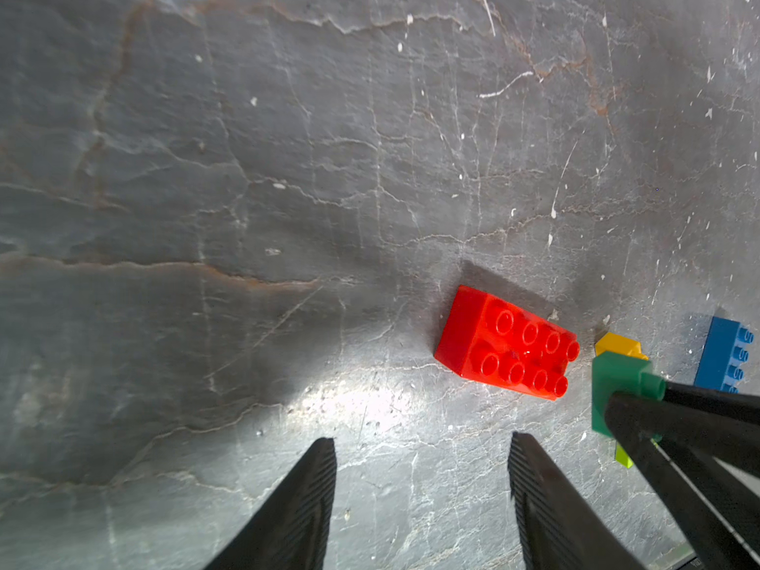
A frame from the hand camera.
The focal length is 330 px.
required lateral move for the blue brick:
Right
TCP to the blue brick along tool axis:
16.5 cm
